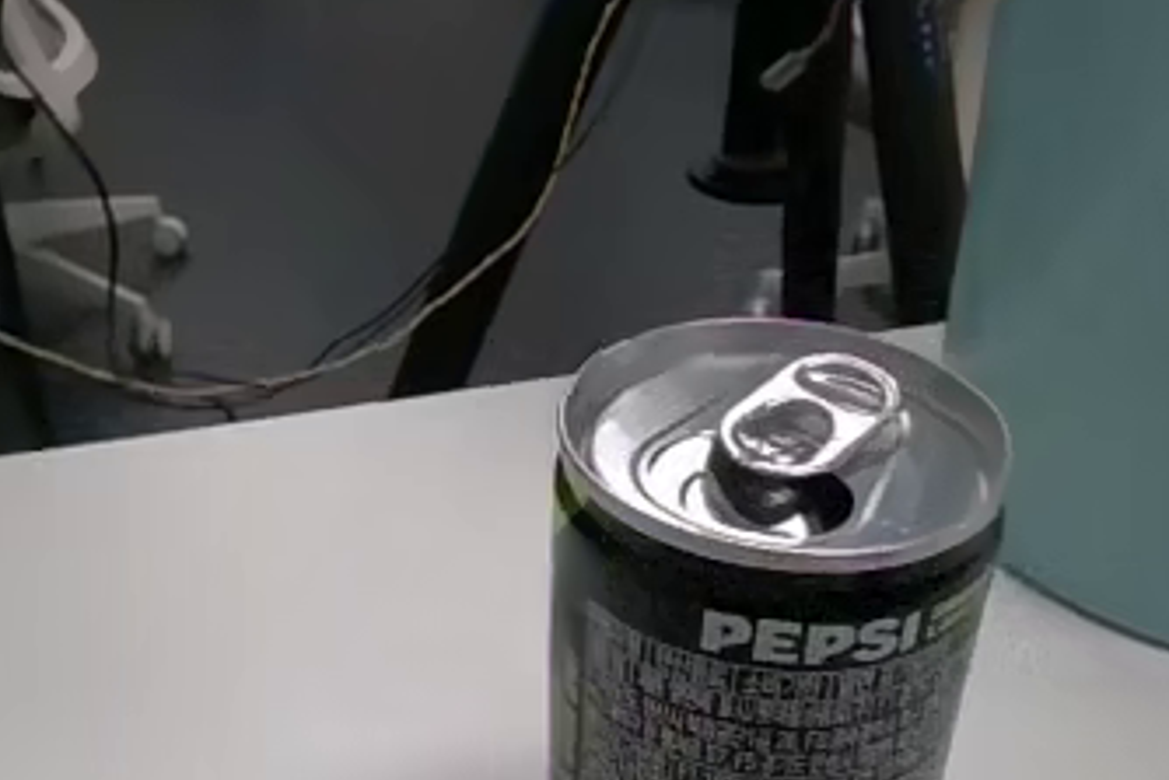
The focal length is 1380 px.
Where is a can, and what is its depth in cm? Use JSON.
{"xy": [764, 606], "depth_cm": 14.1}
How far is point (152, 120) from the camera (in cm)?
293.0
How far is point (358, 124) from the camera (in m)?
2.983
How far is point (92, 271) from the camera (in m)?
2.146
